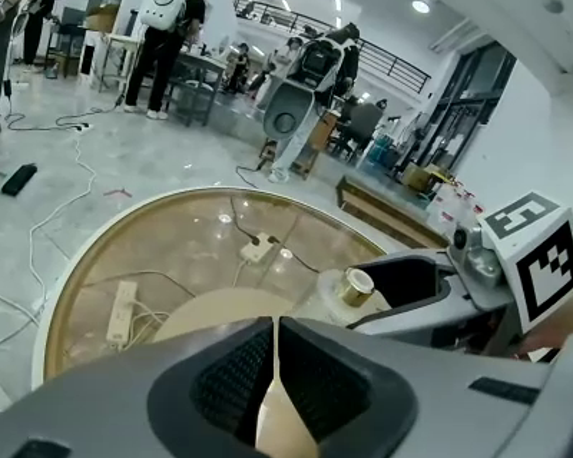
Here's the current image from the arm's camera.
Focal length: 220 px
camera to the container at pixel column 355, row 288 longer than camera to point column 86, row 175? Nope
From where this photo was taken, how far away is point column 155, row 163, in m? Around 1.224 metres
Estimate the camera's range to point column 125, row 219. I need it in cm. Around 23.8 centimetres
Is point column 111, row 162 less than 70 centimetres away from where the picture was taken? Nope
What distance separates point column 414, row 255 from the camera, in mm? Around 206 millimetres
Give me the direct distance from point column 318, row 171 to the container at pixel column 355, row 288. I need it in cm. Around 255.0 centimetres
